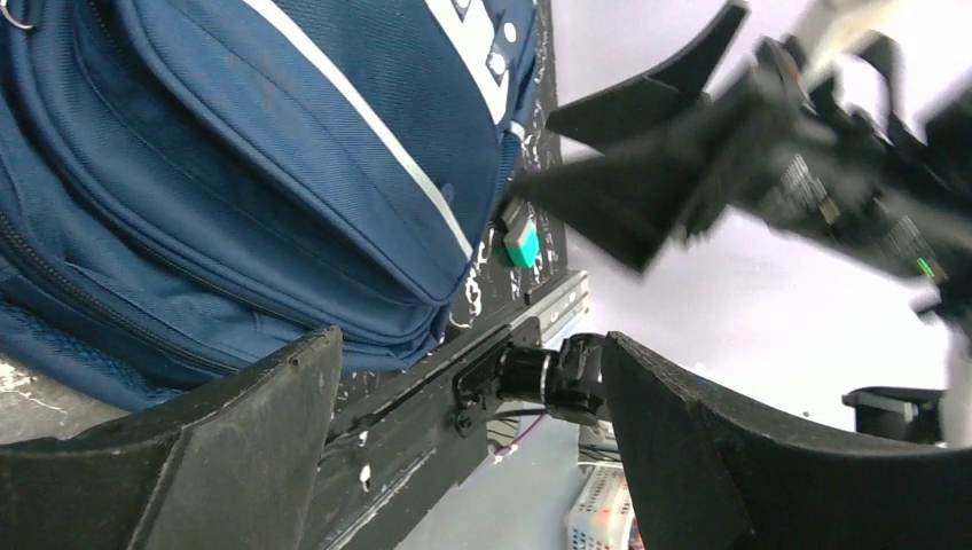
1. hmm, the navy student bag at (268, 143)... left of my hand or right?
Left
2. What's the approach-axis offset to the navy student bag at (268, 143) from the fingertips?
3.0 in
